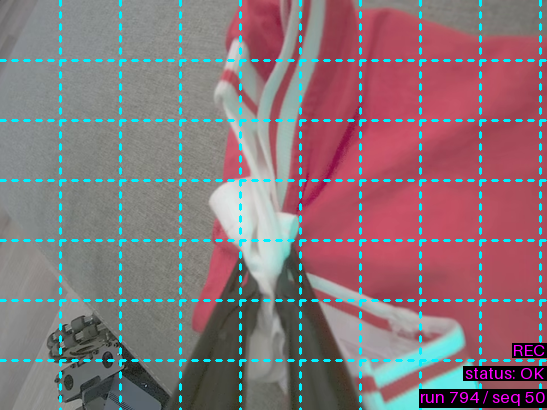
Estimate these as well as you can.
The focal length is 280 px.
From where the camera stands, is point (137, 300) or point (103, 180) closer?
point (137, 300)
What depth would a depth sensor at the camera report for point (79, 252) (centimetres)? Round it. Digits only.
22
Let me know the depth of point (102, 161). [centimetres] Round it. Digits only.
22
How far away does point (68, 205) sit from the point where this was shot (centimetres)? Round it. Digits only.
24
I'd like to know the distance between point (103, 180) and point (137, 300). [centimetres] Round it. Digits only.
10
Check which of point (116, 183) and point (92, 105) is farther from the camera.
point (92, 105)
